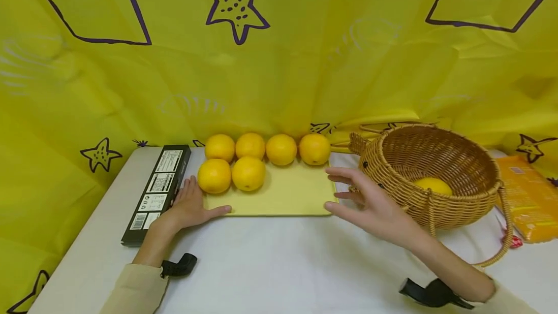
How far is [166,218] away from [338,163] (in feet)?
1.354

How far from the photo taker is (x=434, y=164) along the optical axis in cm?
57.7

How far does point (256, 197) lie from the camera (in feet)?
1.788

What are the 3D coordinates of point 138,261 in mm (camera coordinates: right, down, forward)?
(-227, 187, 383)

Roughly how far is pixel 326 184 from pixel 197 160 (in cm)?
34.2

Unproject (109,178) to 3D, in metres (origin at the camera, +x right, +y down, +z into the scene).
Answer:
(-0.437, 0.062, 0.604)

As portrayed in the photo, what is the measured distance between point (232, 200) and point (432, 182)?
0.407 meters

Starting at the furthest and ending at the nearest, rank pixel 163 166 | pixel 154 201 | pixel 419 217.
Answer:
pixel 163 166 > pixel 154 201 > pixel 419 217

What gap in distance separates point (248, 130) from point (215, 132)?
0.087m

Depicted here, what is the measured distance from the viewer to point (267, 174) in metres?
0.595

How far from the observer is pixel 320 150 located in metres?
0.570

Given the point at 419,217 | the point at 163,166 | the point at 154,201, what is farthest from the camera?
the point at 163,166

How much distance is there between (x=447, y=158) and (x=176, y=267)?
23.85 inches

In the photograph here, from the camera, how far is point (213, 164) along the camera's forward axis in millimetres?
526

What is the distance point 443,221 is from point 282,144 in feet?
1.137

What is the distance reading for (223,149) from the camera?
56.9 cm

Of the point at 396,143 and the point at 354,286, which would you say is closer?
the point at 354,286

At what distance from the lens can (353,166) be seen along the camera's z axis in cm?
60.0

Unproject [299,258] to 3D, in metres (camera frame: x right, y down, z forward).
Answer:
(0.039, 0.209, 0.450)

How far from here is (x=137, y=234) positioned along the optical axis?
1.496ft

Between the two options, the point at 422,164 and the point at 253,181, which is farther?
the point at 422,164

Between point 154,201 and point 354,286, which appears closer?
point 354,286

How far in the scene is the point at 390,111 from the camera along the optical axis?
1.878 feet
